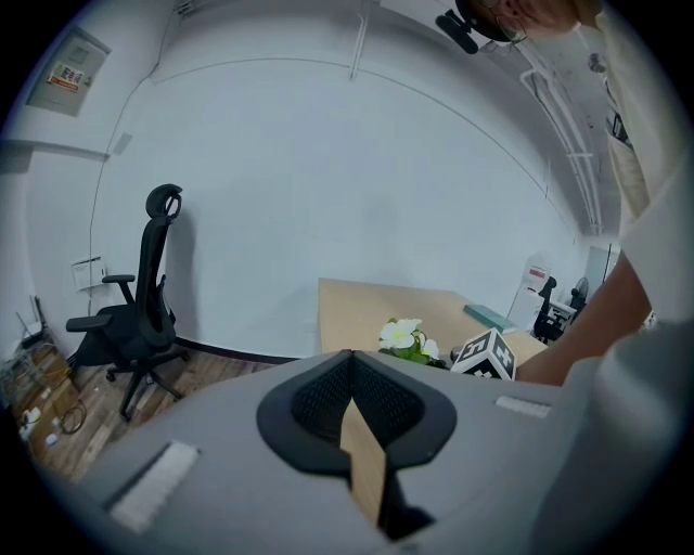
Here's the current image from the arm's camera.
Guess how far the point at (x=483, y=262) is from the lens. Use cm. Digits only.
113.9
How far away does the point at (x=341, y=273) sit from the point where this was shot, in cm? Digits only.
95.4
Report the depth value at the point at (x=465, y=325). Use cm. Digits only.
58.6
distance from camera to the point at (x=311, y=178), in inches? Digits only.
30.7
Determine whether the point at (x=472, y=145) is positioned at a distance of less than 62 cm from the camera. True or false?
false
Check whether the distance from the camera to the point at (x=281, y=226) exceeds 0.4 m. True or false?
true
